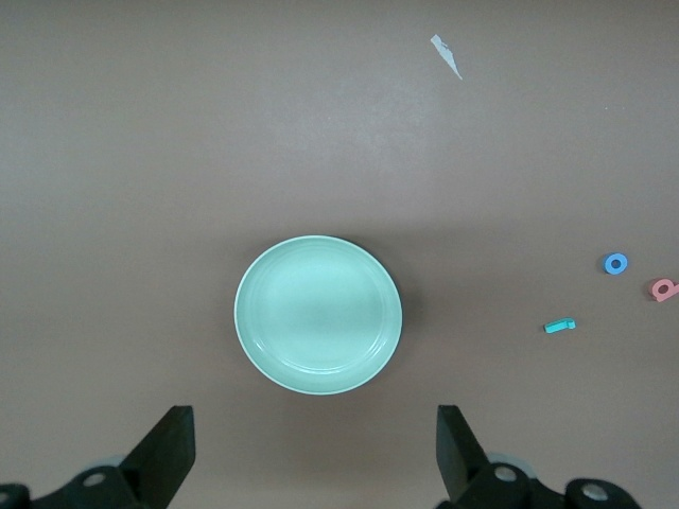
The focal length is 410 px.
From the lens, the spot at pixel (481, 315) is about 49.9cm away.
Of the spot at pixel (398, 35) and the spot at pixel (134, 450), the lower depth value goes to the spot at pixel (134, 450).
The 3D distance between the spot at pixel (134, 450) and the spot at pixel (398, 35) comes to 45.5cm.
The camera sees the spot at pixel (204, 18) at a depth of 44.8cm.
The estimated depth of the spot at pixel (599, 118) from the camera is 44.6cm.
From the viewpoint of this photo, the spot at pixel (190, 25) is 45.1cm away.
